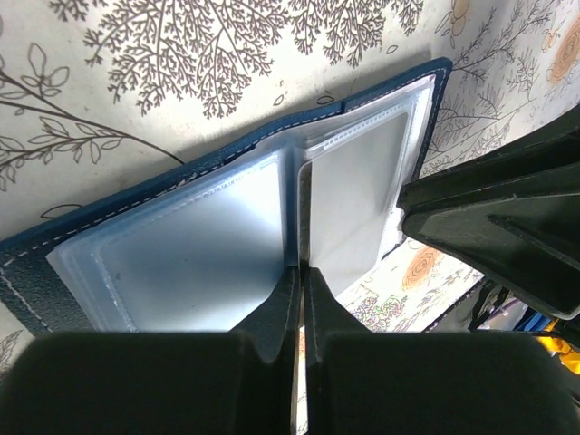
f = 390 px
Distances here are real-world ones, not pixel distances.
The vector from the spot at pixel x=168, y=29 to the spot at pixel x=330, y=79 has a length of two inches.
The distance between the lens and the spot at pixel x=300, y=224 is five inches.
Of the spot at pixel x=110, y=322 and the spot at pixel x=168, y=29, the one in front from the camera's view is the spot at pixel x=168, y=29.
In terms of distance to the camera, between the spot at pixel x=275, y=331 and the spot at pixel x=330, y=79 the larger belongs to the spot at pixel x=330, y=79.
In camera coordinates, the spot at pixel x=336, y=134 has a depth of five inches.
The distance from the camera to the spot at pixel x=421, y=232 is six inches.
